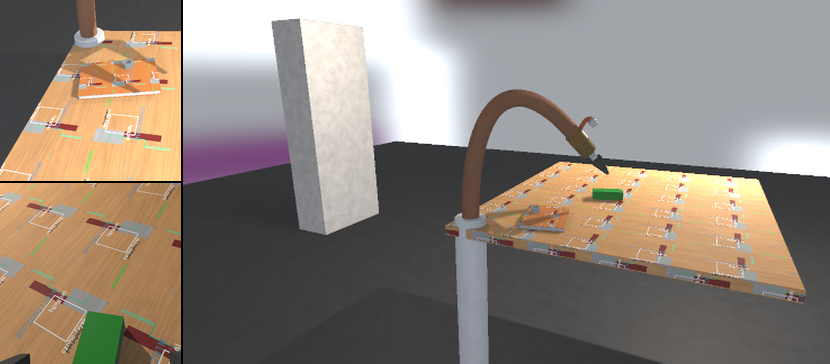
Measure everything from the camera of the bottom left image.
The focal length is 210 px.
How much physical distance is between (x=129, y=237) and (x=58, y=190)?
0.803ft

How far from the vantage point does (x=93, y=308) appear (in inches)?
11.45

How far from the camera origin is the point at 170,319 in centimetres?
26.2

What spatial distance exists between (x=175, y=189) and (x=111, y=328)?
1.080ft

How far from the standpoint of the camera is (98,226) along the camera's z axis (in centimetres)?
39.5

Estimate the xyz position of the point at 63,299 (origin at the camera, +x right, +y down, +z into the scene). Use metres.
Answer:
(-0.039, 0.038, 0.310)

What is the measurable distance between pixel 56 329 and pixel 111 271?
0.389 ft

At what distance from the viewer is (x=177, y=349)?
0.239 metres

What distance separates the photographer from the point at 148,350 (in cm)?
24.4

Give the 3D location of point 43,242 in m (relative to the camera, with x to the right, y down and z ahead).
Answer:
(-0.087, -0.058, 0.397)

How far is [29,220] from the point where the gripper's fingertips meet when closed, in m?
0.376

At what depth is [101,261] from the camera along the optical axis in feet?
1.119

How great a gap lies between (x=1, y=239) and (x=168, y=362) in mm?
370

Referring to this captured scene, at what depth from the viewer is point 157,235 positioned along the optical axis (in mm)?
353

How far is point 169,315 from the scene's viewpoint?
0.265 m

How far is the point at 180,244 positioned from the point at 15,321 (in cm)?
27.6

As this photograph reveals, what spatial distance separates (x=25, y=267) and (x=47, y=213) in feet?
0.482

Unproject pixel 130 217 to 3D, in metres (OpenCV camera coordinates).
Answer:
(0.075, -0.106, 0.396)

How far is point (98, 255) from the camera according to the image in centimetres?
35.0
